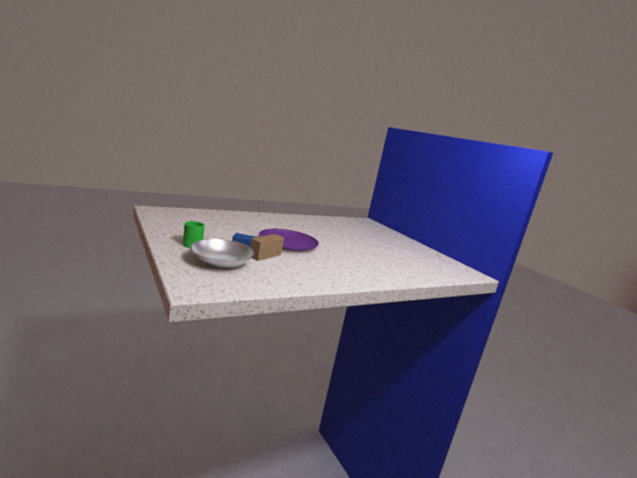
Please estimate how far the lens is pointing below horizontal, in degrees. 16
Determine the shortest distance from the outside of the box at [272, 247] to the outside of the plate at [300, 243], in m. 0.010
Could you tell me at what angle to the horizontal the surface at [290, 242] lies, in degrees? 2
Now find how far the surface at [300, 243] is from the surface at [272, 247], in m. 0.133
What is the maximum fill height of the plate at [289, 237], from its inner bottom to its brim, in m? 0.011
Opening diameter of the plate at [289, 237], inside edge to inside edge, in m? 0.136
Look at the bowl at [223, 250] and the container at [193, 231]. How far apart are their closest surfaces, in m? 0.021
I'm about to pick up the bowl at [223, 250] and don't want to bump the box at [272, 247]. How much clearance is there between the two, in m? 0.011
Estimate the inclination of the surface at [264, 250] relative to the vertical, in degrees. 0
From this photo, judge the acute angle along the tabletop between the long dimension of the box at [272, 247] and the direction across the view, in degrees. 55
